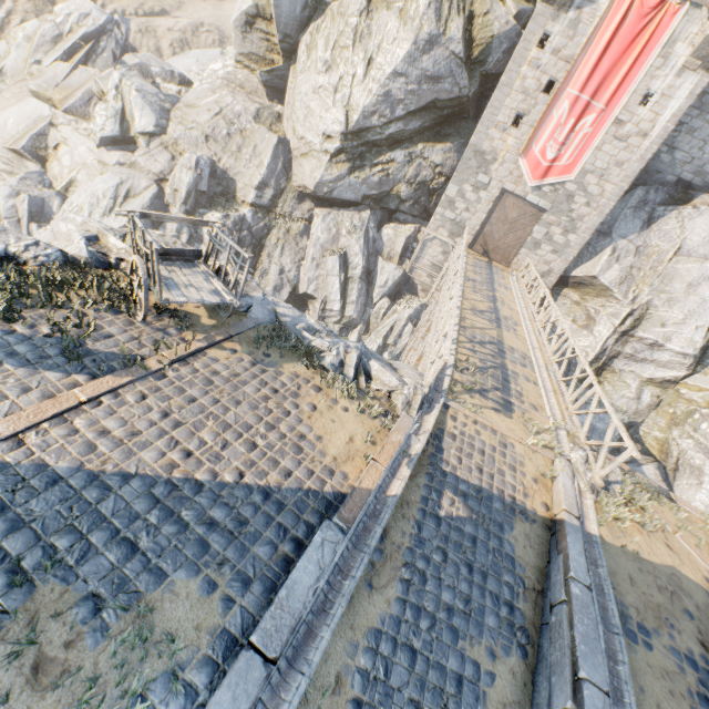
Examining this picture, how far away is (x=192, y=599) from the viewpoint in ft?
12.4

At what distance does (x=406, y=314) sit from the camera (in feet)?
80.7

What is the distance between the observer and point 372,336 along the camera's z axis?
81.4ft

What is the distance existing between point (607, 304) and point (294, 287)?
2045cm

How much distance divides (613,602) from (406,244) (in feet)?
74.9

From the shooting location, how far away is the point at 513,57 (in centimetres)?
1870

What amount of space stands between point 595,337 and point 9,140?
40.0m

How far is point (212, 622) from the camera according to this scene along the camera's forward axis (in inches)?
146

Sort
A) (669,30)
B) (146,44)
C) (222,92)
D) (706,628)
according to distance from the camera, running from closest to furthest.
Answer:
(706,628) → (669,30) → (222,92) → (146,44)

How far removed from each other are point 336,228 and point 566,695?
2442 cm

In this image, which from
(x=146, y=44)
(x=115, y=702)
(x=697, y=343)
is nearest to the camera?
(x=115, y=702)

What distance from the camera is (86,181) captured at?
77.7 ft

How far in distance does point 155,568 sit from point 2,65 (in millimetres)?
40206

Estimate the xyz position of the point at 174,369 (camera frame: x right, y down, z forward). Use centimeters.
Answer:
(-314, 26, 618)

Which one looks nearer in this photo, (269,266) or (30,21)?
(269,266)

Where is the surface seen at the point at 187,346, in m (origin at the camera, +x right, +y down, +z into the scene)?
(-3.04, -0.15, 6.46)

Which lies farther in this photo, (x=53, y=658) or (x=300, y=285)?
(x=300, y=285)

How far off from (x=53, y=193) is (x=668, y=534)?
110 ft

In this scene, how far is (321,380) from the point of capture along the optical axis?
23.9 feet

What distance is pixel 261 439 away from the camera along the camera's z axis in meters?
5.72

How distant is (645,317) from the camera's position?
68.7 ft

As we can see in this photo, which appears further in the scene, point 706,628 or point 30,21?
point 30,21

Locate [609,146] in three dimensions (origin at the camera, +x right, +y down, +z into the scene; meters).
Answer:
(13.84, -11.26, 19.22)
